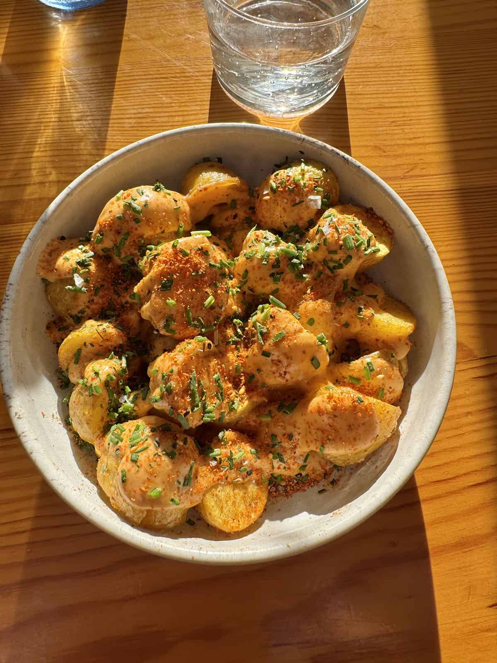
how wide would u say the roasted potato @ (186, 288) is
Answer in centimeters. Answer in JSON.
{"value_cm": 4.2}
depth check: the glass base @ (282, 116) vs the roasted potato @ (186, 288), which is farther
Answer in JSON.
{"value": "glass base"}
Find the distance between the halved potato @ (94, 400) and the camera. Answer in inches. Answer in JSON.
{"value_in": 11.5}
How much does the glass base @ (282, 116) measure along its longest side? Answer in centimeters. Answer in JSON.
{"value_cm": 5.5}
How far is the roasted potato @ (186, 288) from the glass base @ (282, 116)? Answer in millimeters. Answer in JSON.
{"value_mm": 151}
